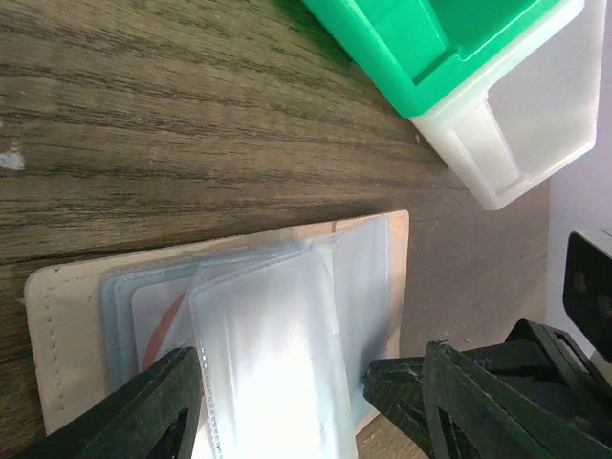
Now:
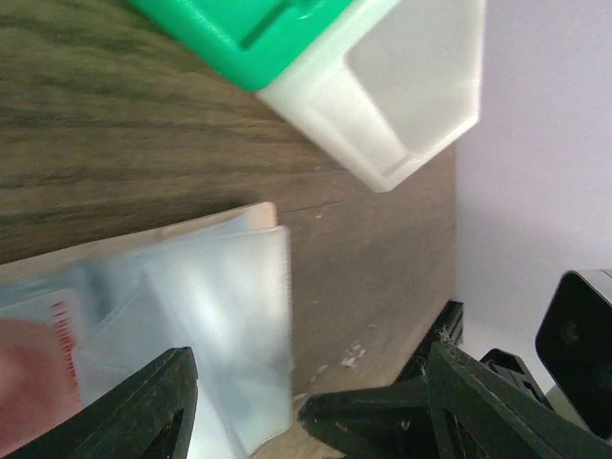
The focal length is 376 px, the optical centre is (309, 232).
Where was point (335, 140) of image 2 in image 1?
[464, 159]
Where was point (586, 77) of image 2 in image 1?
out of view
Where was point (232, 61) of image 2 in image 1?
[405, 94]
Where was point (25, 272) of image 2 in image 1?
[255, 242]
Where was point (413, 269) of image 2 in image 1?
[506, 292]
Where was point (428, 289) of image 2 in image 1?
[519, 316]
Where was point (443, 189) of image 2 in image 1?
[536, 217]
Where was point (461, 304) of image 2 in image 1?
hidden
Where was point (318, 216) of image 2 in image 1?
[432, 229]
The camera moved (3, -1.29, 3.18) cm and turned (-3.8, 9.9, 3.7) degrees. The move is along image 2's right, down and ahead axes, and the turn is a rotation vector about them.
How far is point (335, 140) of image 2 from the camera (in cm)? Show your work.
Same point in image 1: (464, 159)
Lens distortion: small
With the camera's turn undone = (464, 159) rotated by (3.8, -9.9, -3.7) degrees = (389, 130)
Shift in x = 389 - 335 = 54 px
Pixels from centre = 389 - 309 = 80 px
Depth = (focal length · move right - pixels from centre · move ahead) / shift = (376 · 3 - 80 · 3.18) / 54 = (1128 - 254.4) / 54 = 873.6 / 54 = 16.2 cm
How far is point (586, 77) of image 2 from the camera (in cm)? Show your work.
Same point in image 1: out of view, so can't triangulate
Depth ≈ 50.0 cm
